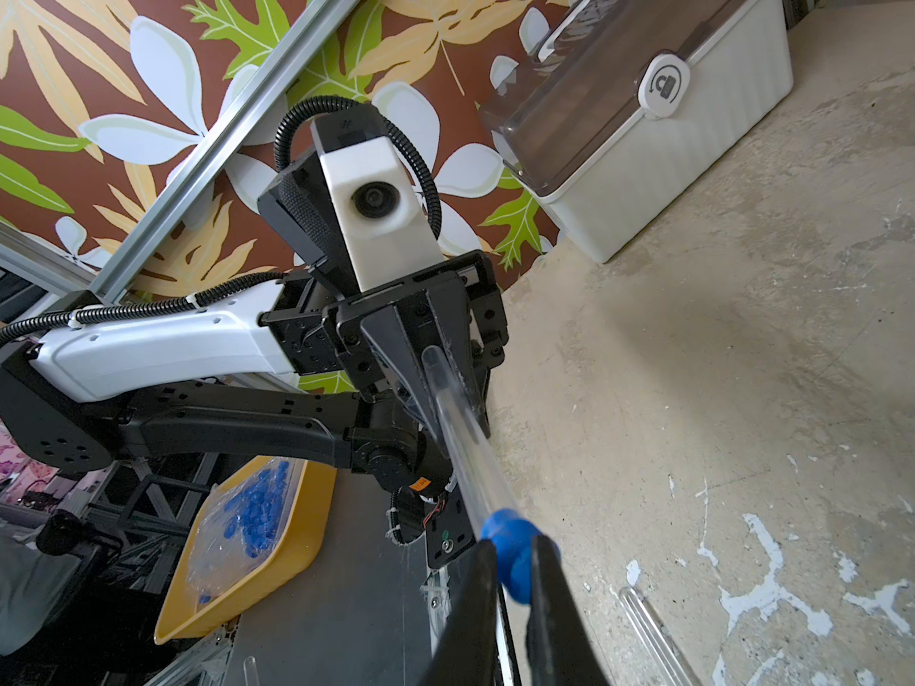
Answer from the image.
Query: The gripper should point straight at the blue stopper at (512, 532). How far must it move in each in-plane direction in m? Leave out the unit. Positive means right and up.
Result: (0.000, 0.004)
